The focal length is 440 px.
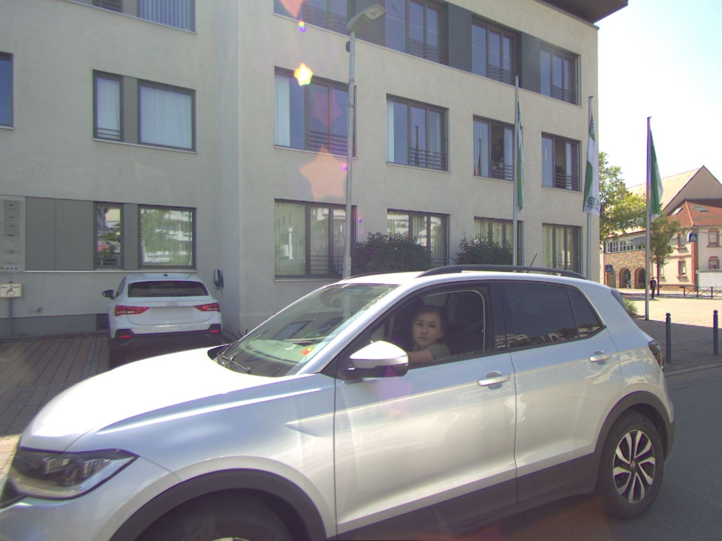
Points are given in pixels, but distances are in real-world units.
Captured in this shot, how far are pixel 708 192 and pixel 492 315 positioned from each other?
2791 inches

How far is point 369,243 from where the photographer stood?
1068 cm

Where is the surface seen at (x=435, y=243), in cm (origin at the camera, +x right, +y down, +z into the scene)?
(246, -86, 1451)

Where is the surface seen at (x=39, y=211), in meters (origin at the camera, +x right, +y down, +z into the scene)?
(-7.85, -1.39, 11.15)

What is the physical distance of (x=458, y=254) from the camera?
12702 millimetres

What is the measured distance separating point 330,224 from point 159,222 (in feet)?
15.9

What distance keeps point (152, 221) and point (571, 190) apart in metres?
14.8

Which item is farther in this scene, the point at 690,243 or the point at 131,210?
the point at 690,243

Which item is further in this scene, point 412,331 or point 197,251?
point 197,251

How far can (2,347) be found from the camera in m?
9.17

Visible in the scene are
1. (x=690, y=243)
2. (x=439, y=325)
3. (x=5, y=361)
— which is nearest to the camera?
(x=439, y=325)

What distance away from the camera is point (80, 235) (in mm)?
11533

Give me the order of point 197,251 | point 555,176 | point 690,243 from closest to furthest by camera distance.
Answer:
point 197,251 → point 555,176 → point 690,243

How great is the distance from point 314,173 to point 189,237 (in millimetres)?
4188

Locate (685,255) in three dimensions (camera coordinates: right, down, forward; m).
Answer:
(37.41, -1.68, 49.98)

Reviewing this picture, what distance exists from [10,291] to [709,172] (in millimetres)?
72041

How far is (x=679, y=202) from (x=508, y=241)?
5531 cm

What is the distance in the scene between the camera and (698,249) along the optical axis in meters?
49.4

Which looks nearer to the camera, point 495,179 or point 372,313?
point 372,313

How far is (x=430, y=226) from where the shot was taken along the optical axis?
1427 cm

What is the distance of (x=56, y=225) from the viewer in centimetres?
1128

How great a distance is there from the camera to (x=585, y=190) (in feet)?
45.5

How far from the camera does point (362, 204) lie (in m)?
12.5
